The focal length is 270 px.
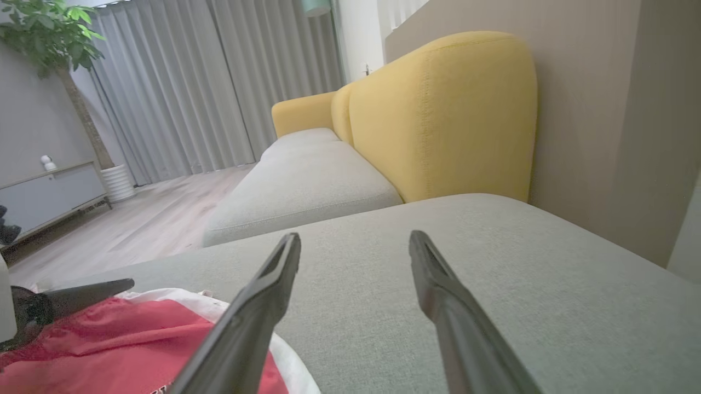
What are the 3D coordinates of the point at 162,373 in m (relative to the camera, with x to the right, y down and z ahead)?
(-0.152, 0.125, 0.211)

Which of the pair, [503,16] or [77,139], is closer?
[503,16]

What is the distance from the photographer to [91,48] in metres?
2.48

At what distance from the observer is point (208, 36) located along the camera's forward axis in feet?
10.36

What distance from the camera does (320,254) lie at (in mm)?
382

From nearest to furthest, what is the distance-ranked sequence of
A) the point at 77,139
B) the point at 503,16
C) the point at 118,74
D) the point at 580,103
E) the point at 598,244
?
the point at 598,244 → the point at 580,103 → the point at 503,16 → the point at 77,139 → the point at 118,74

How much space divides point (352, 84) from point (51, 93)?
3173 mm

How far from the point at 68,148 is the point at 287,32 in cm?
271.7

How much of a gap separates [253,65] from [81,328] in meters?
3.83

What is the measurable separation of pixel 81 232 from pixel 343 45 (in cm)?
309.9

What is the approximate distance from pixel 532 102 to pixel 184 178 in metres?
3.95

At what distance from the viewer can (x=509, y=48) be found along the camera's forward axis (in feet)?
1.88

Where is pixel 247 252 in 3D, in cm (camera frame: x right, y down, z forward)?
(-16.6, 5.4, 43.2)

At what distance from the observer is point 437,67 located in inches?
22.58

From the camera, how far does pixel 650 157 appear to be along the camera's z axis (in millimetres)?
509

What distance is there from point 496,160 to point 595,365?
0.55 m

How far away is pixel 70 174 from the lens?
7.369ft

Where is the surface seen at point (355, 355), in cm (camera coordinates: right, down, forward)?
(0.4, 11.8, 23.1)

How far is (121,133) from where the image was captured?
11.105ft

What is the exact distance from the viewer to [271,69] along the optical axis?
3.39 metres

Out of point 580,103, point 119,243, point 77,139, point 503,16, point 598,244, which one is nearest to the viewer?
point 598,244

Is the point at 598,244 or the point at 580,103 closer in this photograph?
the point at 598,244
